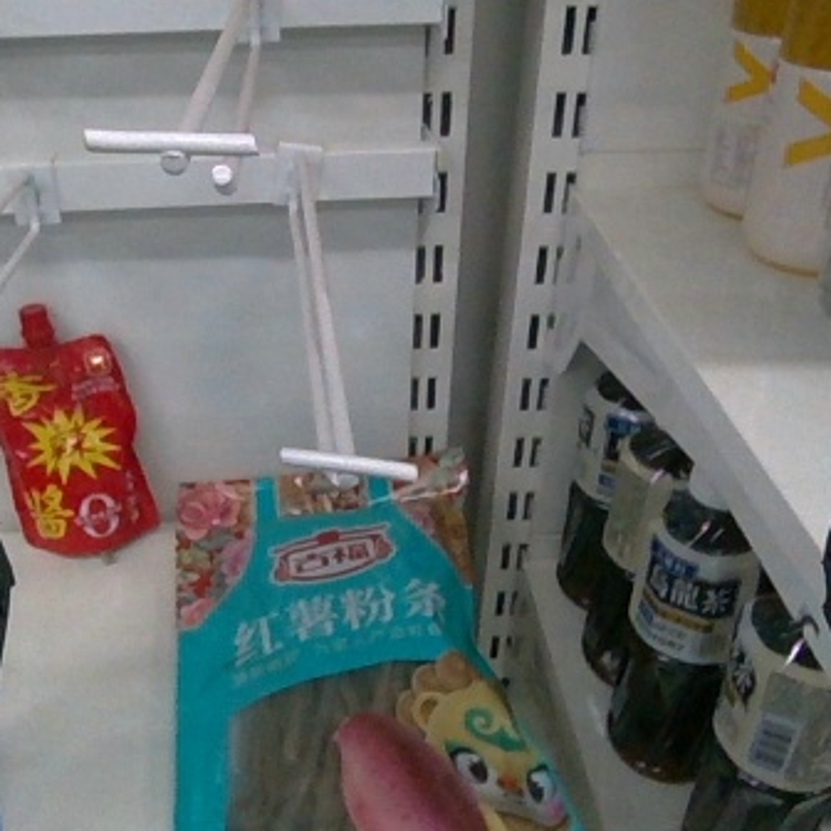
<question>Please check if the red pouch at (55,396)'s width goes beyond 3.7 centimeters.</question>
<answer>yes</answer>
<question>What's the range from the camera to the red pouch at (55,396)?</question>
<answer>636 millimeters</answer>
